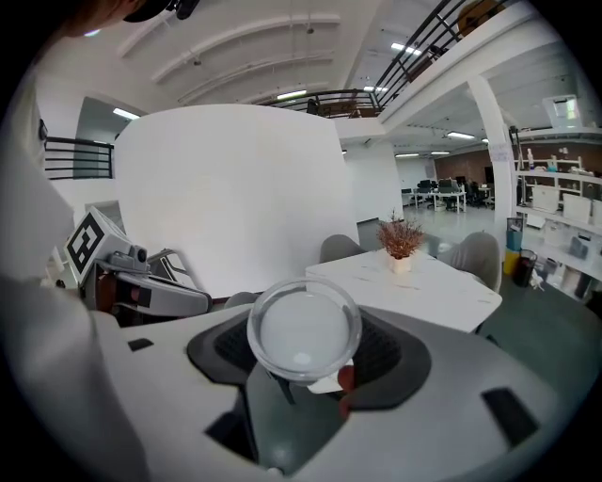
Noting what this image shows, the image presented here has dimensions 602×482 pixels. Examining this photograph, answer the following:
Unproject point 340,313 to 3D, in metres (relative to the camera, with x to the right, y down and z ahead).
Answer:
(0.020, 0.041, 0.072)

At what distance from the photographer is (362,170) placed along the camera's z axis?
156.71 inches

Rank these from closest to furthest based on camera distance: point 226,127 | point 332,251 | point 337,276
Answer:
point 337,276 → point 332,251 → point 226,127

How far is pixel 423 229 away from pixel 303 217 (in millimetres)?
3312

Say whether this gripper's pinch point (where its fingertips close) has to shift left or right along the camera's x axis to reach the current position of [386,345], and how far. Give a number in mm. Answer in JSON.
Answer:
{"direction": "right", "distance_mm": 46}

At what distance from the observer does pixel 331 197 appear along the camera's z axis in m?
1.615

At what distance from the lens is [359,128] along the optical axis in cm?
262.9

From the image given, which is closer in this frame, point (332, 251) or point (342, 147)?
point (332, 251)

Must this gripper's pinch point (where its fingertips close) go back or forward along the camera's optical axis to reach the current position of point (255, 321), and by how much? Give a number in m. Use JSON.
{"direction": "back", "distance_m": 0.039}

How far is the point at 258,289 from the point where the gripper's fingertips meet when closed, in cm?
203.0

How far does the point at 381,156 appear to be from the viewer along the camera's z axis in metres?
3.873

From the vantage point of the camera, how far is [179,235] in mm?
1652

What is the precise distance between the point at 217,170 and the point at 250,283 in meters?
1.540

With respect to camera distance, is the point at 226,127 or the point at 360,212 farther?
the point at 360,212

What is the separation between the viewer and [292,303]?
74 mm

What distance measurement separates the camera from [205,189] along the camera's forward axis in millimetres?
1520

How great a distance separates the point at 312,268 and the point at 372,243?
8.199 ft

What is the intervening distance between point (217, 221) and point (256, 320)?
6.273ft

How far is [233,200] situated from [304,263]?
3.851 feet

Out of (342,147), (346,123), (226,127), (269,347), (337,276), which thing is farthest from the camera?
(342,147)

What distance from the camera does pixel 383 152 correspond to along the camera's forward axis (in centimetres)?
383.4

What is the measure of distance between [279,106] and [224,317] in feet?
13.858

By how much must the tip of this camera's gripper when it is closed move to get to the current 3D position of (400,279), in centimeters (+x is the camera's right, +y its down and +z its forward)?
(43.5, 12.6, 44.3)

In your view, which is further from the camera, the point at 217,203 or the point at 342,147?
the point at 342,147

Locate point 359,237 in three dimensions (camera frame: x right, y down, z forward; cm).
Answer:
(137.8, -2.6, 336.3)

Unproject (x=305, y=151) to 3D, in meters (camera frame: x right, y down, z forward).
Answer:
(0.017, -0.997, 1.470)

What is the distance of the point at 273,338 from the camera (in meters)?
0.066
